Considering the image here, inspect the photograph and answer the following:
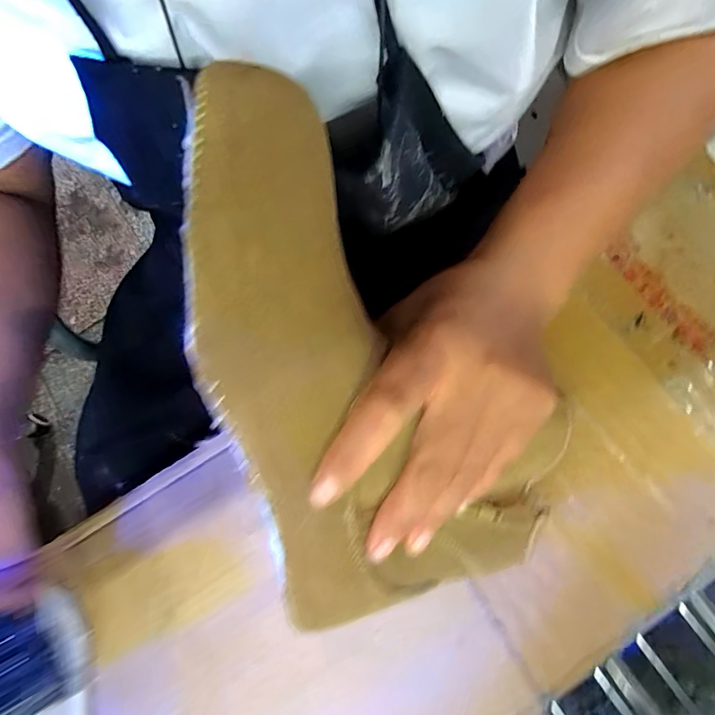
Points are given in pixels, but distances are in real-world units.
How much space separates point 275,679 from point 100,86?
1.094ft

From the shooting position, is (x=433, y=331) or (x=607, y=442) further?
(x=607, y=442)

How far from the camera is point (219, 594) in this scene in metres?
0.26

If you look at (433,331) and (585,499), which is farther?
(585,499)

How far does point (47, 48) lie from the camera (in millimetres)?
181

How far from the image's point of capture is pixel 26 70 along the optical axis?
187 millimetres

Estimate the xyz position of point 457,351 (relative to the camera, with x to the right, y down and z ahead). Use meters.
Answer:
(0.040, -0.002, 0.167)

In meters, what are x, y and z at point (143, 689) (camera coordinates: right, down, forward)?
(-0.130, 0.202, 0.253)

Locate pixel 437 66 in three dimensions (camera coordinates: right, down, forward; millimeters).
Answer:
(33, -122, 174)

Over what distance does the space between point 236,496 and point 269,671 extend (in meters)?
0.10

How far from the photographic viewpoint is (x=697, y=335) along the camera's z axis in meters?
0.28

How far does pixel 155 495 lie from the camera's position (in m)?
0.28

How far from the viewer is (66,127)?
213 mm

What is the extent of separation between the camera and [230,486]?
27.7 centimetres

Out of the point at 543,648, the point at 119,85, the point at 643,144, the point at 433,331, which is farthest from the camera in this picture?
the point at 543,648

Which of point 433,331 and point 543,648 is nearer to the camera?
point 433,331

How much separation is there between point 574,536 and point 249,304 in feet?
0.81

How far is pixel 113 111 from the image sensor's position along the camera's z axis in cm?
20.1

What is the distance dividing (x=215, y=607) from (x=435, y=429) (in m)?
0.20

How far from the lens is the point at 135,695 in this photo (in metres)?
0.25

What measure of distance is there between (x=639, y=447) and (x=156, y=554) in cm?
32.0

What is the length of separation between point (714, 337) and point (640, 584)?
6.76 inches

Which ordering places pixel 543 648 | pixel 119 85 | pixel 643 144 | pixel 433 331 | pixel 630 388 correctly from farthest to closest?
pixel 630 388 → pixel 543 648 → pixel 643 144 → pixel 119 85 → pixel 433 331
